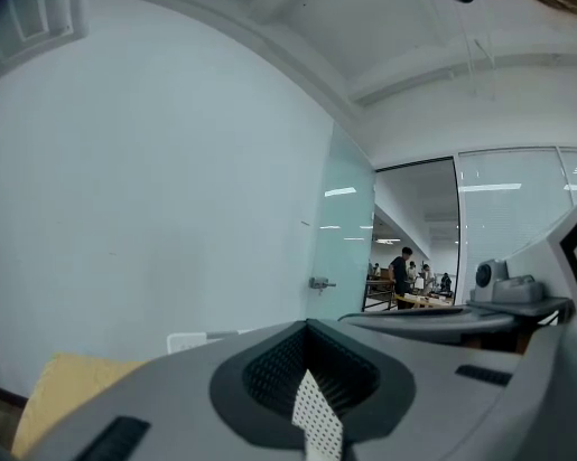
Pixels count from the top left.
Input: The surface at (368, 125) is how far from the camera, in feet? No need to be exact.
Output: 7 feet
Input: The surface at (359, 269) is how far from the camera, in feet? No need to be exact.
Output: 5 feet
Input: The surface at (315, 251) is how far from the camera, in feet? No need to be exact.
Output: 4 feet
